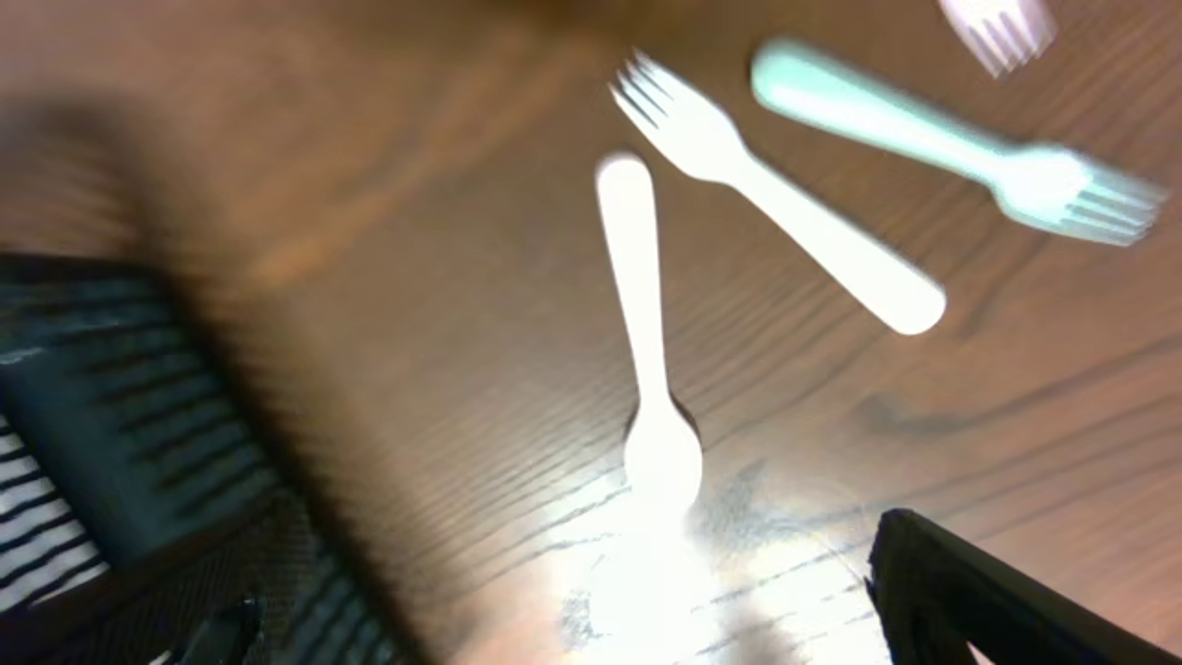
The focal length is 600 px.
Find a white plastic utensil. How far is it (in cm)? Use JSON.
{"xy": [678, 119], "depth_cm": 24.6}
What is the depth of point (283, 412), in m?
0.28
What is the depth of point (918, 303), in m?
0.25
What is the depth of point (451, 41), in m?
0.25
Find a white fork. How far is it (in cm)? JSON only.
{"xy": [1003, 28], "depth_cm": 23.0}
